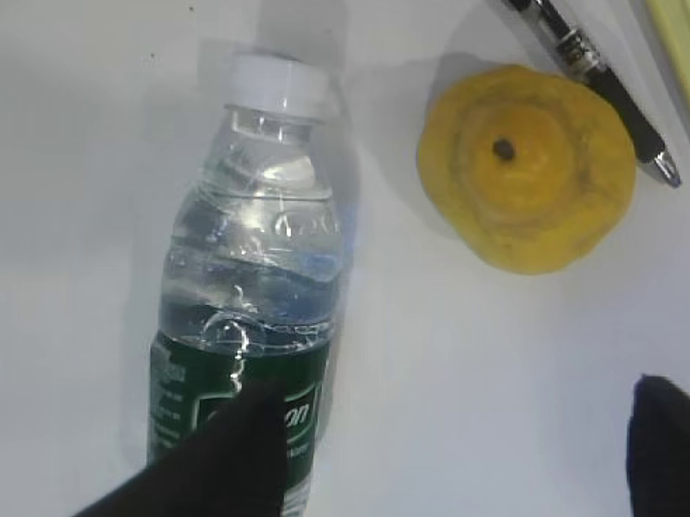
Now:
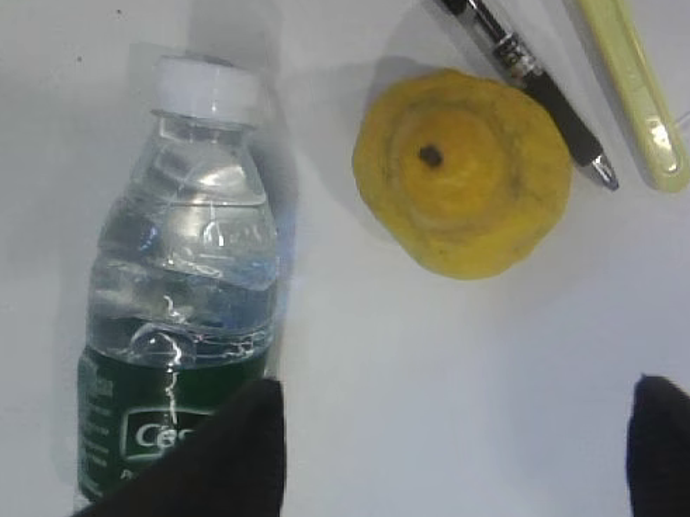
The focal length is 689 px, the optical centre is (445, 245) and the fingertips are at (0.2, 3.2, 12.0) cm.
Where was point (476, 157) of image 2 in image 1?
[547, 151]
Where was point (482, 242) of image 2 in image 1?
[548, 237]
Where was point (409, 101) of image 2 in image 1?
[476, 97]
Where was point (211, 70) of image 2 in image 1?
[283, 66]
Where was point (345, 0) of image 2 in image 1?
out of view
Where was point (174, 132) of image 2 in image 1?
[246, 126]
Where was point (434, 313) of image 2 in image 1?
[493, 309]
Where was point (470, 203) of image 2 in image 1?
[539, 197]
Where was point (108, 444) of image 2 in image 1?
[179, 429]
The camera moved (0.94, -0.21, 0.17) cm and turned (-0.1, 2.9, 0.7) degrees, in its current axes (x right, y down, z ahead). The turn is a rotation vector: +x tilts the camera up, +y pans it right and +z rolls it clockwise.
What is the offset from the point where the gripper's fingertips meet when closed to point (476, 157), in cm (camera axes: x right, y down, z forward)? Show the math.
In image 1: (547, 151)
Lens distortion: small
Corrected for the turn = (547, 151) rotated by (0.1, -2.9, -0.7) degrees = (510, 149)
Shift in x = 510 - 476 = 34 px
Pixels from centre = 510 - 445 = 65 px
Depth = (focal length · move right - pixels from centre · move ahead) / shift = (689 · 0.94 - 65 · 0.17) / 34 = (647.66 - 11.05) / 34 = 636.61 / 34 = 18.7 cm
Right of the camera = (x - centre x) · depth / focal length = (476 - 445) · 18.7 / 689 = 0.8 cm
Down from the camera = (y - centre y) · depth / focal length = (157 - 245) · 18.7 / 689 = -2.4 cm
From the fingertips = (right, down, depth) - fingertips = (0.8, -2.4, 18.7) - (0.2, 3.2, 12.0) = (0.6, -5.6, 6.7) cm
Between the fingers? no
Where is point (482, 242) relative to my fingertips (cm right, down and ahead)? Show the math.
In image 1: (548, 237)
Lens distortion: small
Corrected for the turn = (548, 237) rotated by (0.1, -2.9, -0.7) degrees = (512, 235)
Shift in x = 512 - 482 = 30 px
Pixels from centre = 512 - 445 = 67 px
Depth = (focal length · move right - pixels from centre · move ahead) / shift = (689 · 0.94 - 67 · 0.17) / 30 = (647.66 - 11.39) / 30 = 636.27 / 30 = 21.2 cm
Right of the camera = (x - centre x) · depth / focal length = (482 - 445) · 21.2 / 689 = 1.1 cm
Down from the camera = (y - centre y) · depth / focal length = (242 - 245) · 21.2 / 689 = -0.1 cm
From the fingertips = (right, down, depth) - fingertips = (1.1, -0.1, 21.2) - (0.2, 3.2, 12.0) = (0.9, -3.3, 9.2) cm
Between the fingers? no
